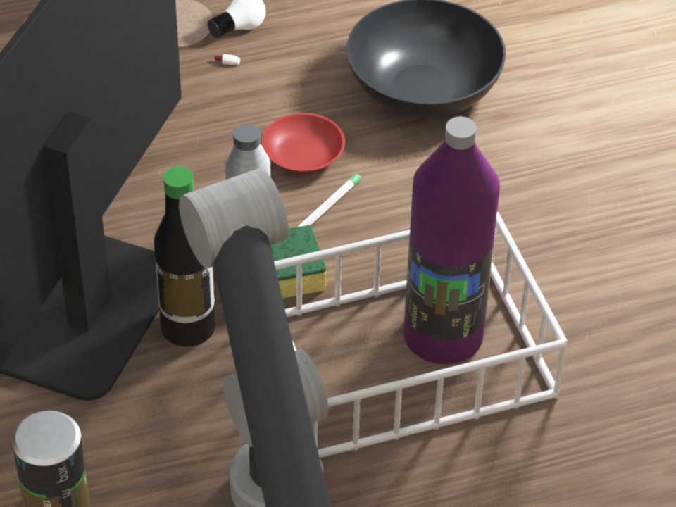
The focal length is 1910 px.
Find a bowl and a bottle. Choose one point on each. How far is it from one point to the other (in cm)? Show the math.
Bowl: pixel (425, 56), depth ≈ 239.3 cm
Bottle: pixel (451, 248), depth ≈ 192.7 cm
Offset across the image ≈ 24.2 cm
Depth offset = 239.3 − 192.7 = 46.6 cm
Distance = √(offset across the image² + depth offset²) = √(24.2² + 46.6²) = 52.5 cm
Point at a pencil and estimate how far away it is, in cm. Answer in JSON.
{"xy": [332, 200], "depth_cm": 221.6}
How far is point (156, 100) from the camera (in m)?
2.145
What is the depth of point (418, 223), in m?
1.930
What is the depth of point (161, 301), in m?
2.039
